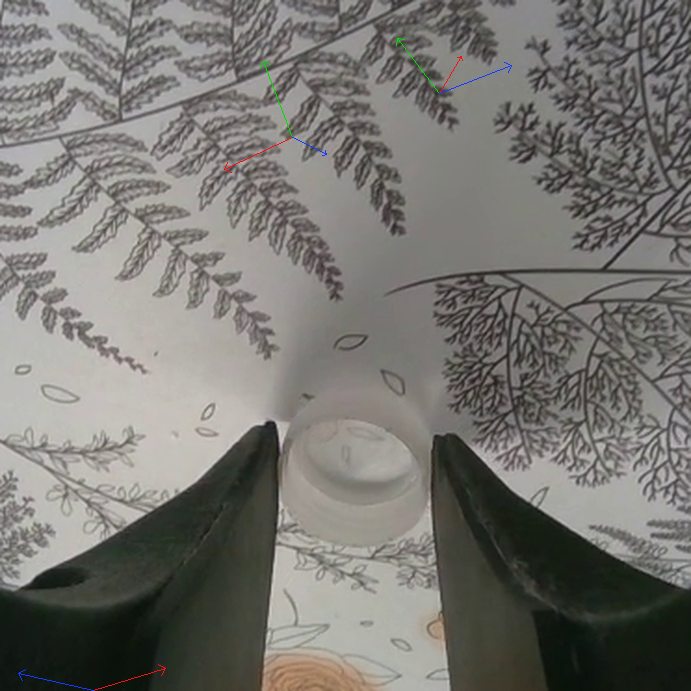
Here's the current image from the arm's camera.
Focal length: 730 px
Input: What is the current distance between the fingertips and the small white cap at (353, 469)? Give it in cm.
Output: Distance from the claw tips to the small white cap at (353, 469) is estimated at 1.2 centimeters.
